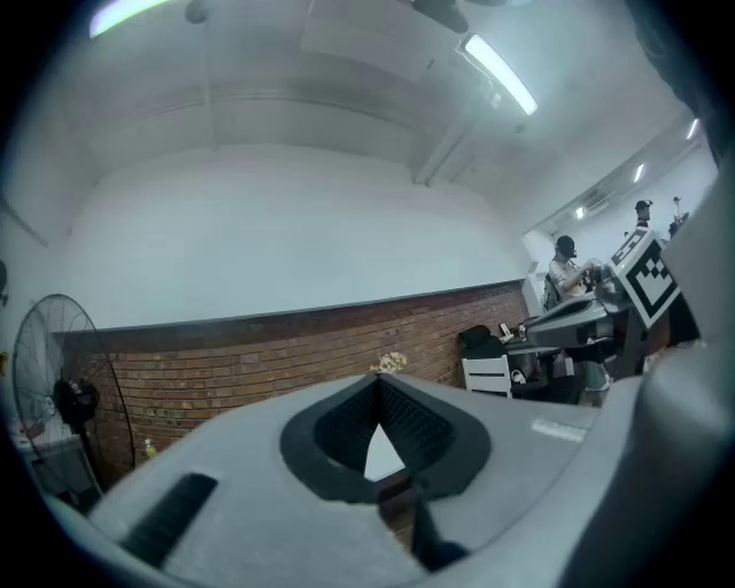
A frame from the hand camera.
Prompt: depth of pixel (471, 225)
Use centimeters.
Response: Roughly 198.9 centimeters from the viewpoint.

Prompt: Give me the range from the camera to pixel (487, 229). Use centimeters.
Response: That's 216.8 centimeters.

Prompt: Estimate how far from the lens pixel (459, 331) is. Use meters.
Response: Close to 1.500 meters.

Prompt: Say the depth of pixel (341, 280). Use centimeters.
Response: Close to 108.2 centimeters.

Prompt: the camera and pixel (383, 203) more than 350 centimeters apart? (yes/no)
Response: No

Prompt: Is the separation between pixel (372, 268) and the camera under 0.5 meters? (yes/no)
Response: No

